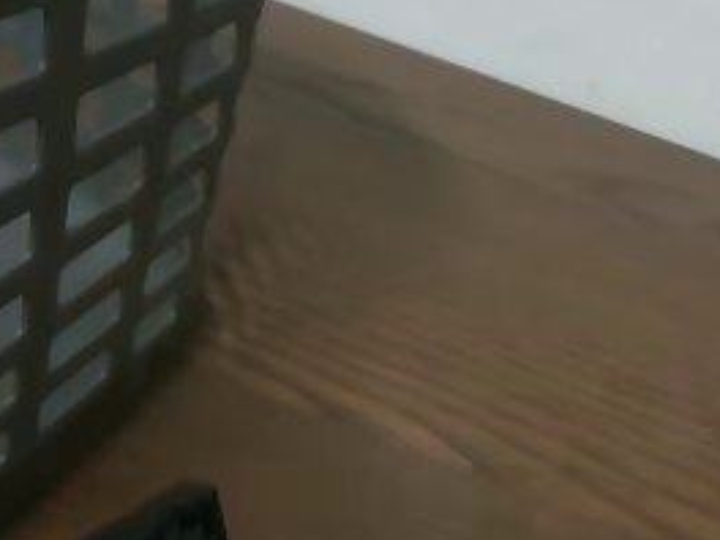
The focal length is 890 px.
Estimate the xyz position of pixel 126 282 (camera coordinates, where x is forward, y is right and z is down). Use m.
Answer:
(0.257, -0.060, 0.003)

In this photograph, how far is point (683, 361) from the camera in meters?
0.393

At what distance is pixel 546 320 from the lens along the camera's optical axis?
40.3 cm

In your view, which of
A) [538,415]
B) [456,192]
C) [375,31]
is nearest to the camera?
[538,415]

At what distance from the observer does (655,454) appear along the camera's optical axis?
0.346 m

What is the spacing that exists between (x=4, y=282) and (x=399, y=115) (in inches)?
14.16

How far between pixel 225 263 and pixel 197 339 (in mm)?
49

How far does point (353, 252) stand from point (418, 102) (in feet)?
0.566

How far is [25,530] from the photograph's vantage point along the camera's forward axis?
11.34 inches

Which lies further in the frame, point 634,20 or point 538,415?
point 634,20

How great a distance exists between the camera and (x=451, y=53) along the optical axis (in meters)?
0.629

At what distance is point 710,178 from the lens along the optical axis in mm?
549

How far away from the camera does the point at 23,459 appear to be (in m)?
0.263

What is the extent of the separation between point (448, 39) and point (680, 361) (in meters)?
0.321

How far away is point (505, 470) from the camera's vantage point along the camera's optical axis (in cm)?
32.8

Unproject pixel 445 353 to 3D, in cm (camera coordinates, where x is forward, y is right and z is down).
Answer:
(37.5, 3.7, 3.5)

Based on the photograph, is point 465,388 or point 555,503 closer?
point 555,503

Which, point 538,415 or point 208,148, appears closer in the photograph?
point 208,148

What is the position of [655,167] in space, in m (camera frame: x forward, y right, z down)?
(0.546, 0.189, -0.065)

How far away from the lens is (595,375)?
0.378 meters

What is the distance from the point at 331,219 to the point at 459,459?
153 mm

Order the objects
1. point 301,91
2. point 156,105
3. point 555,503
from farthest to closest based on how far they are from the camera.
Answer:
point 301,91, point 555,503, point 156,105

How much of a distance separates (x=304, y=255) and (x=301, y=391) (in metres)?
0.086
